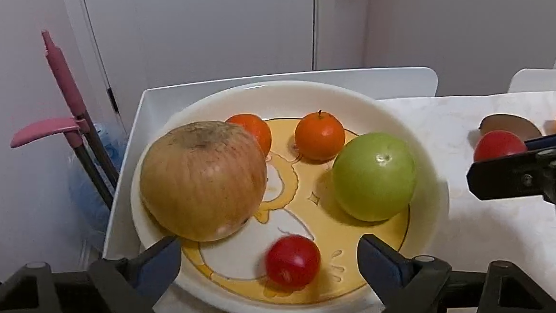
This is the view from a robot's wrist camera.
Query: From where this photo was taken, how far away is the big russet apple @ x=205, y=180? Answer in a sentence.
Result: I'd estimate 0.175 m.
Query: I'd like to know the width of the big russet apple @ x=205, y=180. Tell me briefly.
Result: Around 0.070 m, I'd say.
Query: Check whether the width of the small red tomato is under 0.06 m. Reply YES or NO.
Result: YES
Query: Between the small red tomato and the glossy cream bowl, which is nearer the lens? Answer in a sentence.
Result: The small red tomato is nearer the lens.
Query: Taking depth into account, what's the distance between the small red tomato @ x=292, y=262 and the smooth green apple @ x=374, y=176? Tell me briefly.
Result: Straight line: 0.067 m.
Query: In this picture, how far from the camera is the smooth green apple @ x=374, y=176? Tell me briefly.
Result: 0.195 m from the camera.
